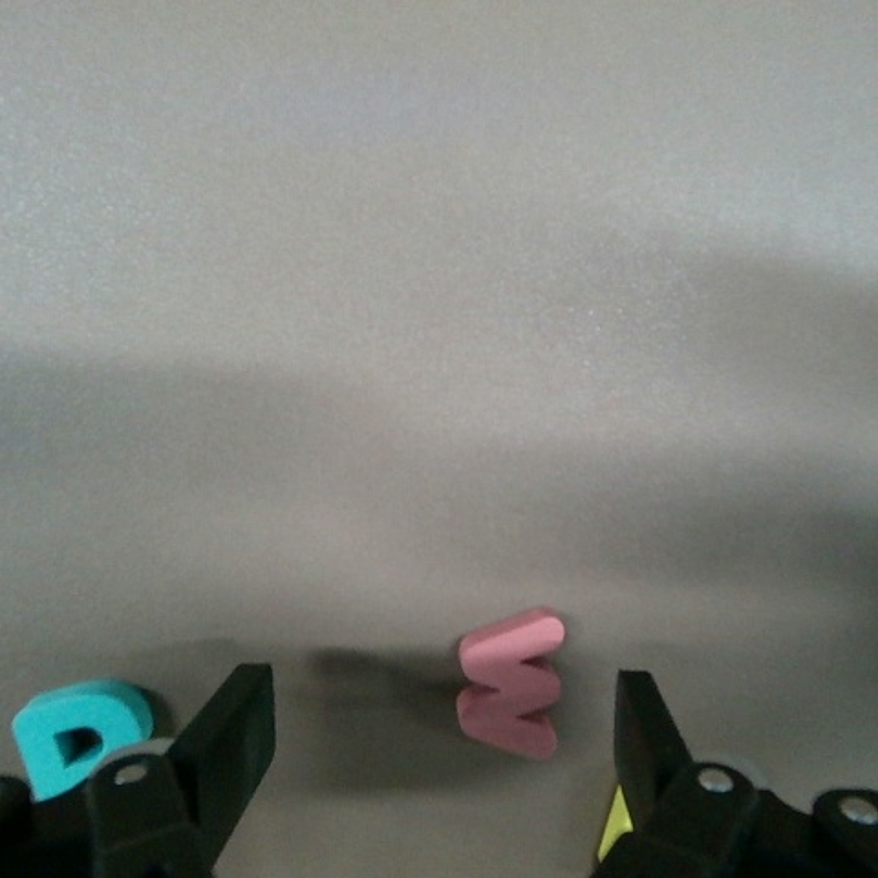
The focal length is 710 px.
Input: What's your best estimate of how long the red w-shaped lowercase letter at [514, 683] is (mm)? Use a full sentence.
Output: The object referred to as the red w-shaped lowercase letter at [514, 683] is roughly 32mm long.
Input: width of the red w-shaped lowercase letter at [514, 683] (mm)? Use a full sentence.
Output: Side to side, the width of the red w-shaped lowercase letter at [514, 683] is about 22mm.
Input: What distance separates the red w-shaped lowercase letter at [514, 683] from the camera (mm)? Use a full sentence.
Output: Along the camera's viewing axis, the red w-shaped lowercase letter at [514, 683] is 167mm out.
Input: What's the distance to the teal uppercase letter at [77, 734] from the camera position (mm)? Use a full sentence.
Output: The camera is separated from the teal uppercase letter at [77, 734] by 157mm.
